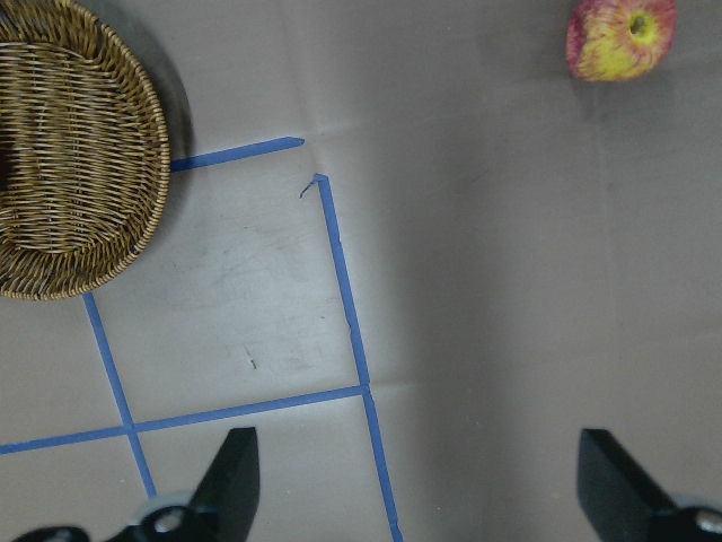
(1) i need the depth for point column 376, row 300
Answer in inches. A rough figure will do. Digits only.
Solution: 19
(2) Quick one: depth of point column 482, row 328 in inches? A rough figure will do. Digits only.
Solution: 19
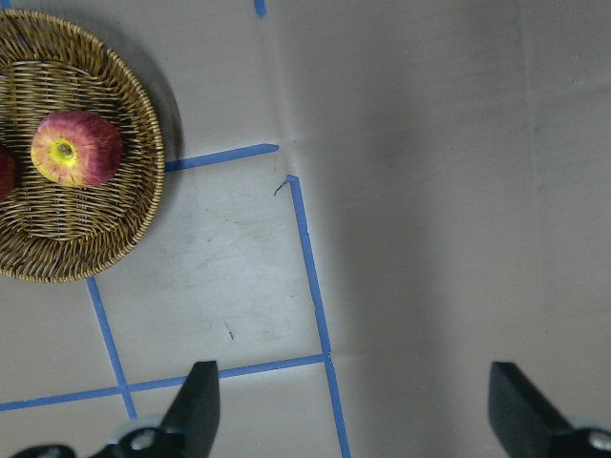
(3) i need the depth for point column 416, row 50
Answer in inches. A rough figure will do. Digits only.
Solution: 16
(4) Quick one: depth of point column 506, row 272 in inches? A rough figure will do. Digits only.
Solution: 18
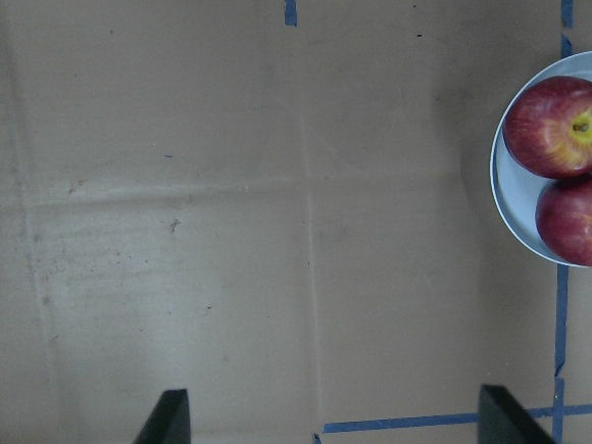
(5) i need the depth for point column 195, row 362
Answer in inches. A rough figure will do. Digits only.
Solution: 17
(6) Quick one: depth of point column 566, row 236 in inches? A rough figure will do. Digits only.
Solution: 15
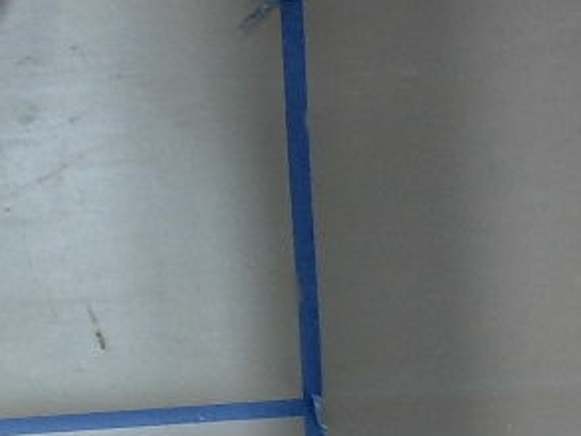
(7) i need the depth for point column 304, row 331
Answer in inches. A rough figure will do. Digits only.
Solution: 18
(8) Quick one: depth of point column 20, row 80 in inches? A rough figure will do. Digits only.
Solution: 15
